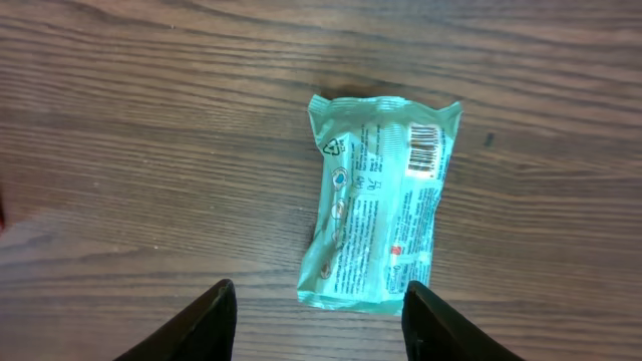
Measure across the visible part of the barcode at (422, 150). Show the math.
Real size: about 1.3 cm
Edges: (410, 149), (439, 152)
Apparent size = sqrt((439 - 410)^2 + (152 - 149)^2) = 29 px
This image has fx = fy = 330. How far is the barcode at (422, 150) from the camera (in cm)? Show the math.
Distance from the camera = focal length * real size / apparent size = 330 * 1.3 / 29 = 14.8 cm
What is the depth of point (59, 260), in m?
0.244
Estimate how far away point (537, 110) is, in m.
0.177
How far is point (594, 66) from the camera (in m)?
0.168
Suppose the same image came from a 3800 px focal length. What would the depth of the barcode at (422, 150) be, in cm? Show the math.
Distance from the camera = focal length * real size / apparent size = 3800 * 1.3 / 29 = 170.3 cm
